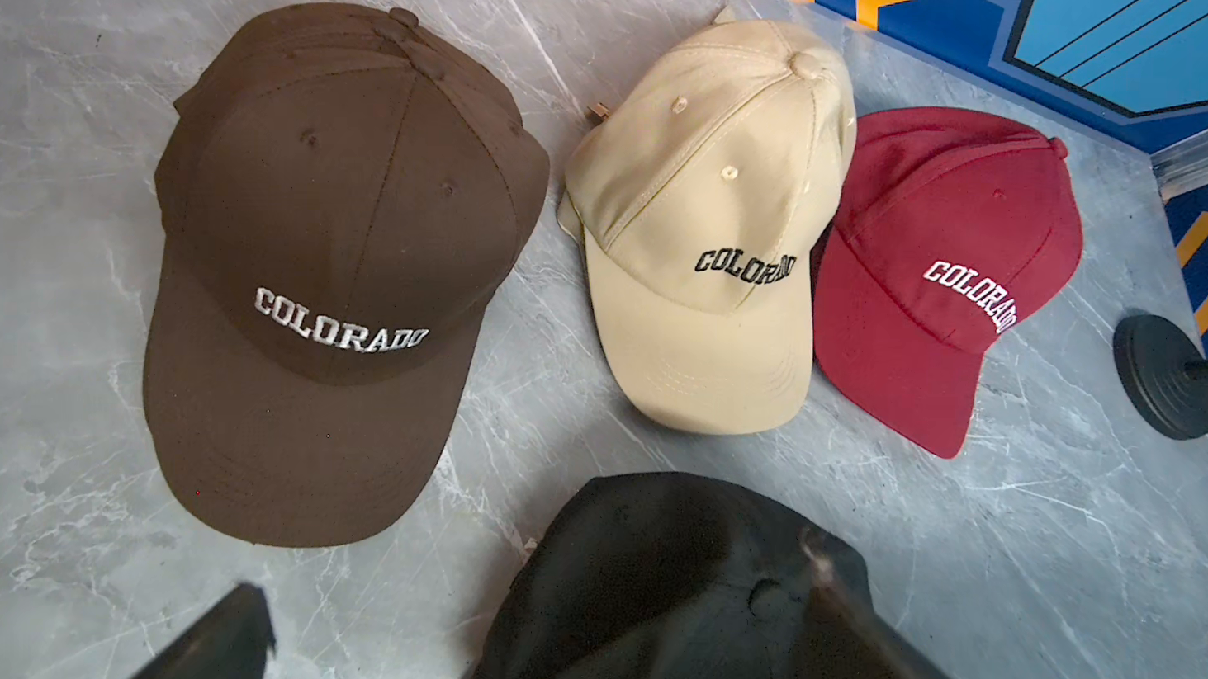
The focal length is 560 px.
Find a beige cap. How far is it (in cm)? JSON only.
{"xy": [698, 203], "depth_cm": 32.7}
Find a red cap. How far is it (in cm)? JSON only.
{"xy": [951, 252], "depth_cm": 39.1}
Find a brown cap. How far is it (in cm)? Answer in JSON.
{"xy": [352, 172], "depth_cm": 22.5}
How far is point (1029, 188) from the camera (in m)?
0.383
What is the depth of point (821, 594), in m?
0.094
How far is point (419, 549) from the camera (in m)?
0.312
